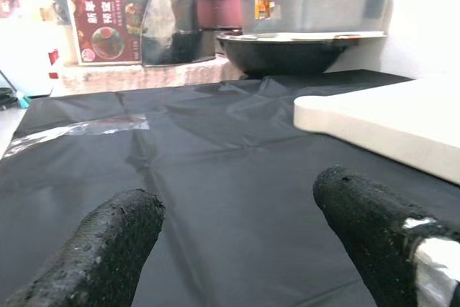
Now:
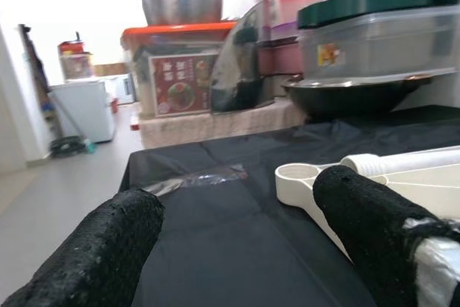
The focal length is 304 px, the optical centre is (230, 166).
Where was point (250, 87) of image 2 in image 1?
[187, 40]
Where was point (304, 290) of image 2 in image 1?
hidden
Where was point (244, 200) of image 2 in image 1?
[133, 149]
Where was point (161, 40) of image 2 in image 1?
out of view
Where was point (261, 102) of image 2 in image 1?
[199, 57]
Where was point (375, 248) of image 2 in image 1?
on the gripper
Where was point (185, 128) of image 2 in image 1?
[112, 79]
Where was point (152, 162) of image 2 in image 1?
[50, 109]
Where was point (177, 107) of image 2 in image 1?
[104, 55]
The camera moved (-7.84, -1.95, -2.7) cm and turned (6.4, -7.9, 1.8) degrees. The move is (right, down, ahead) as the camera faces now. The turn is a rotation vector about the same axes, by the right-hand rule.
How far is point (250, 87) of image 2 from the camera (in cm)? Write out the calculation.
Match in image 1: (187, 40)
Lens distortion: small
Without the rotation = (187, 40) rotated by (-6.4, 7.9, -1.8) degrees = (227, 80)
Disparity in x = 227 − 250 = -23 px
Pixels from centre = 227 − 230 = -3 px
Depth = (focal length × move right − pixels from centre × move ahead) ÷ disparity = (304 × (-7.84) − (-3) × (-2.7)) ÷ (-23) = (-2383.36 − 8.1) ÷ (-23) = -2391.46 ÷ (-23) = 104.0 cm
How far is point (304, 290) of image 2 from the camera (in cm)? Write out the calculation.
Match in image 1: hidden, so can't triangulate
Depth ≈ 22.8 cm
